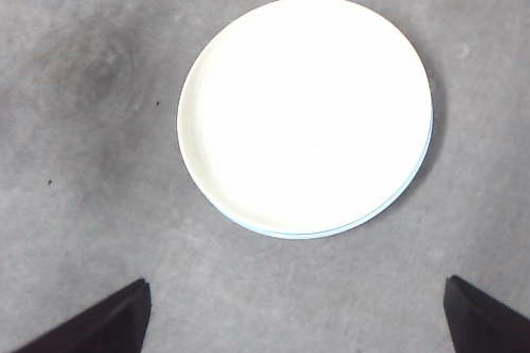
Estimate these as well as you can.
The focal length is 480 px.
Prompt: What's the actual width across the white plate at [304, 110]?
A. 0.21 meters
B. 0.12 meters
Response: A

